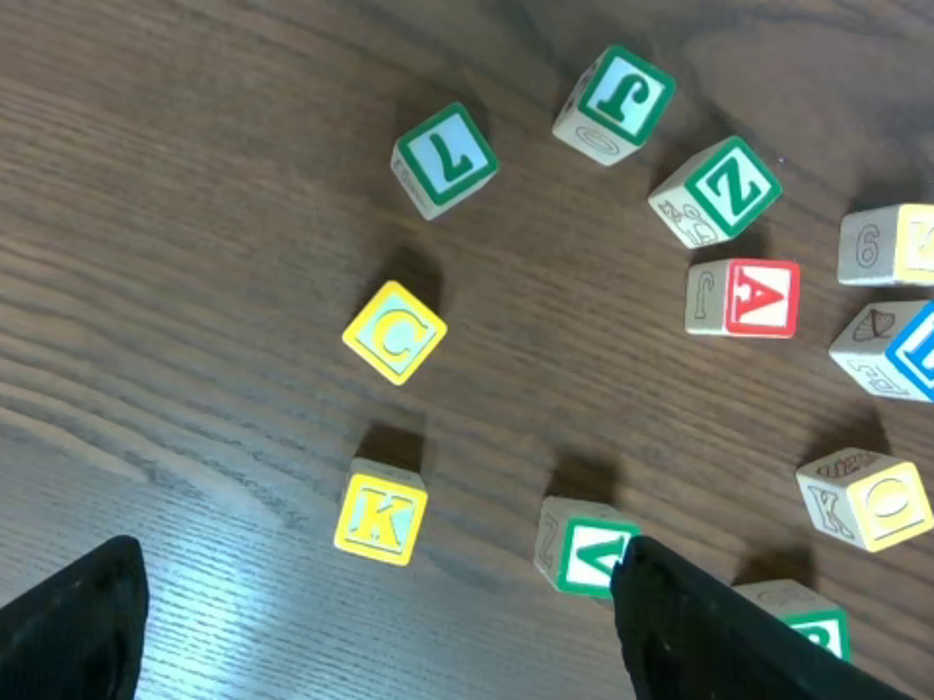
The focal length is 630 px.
**Question:** If I stand where the camera is, which way do I move my hand to go from the yellow cube near (395, 331) to the block near (905, 349), right or left?
**Answer:** Right.

**Question:** If someone said the block near (905, 349) is to the right of the yellow cube near (395, 331) in this photo, would they be right?
**Answer:** Yes.

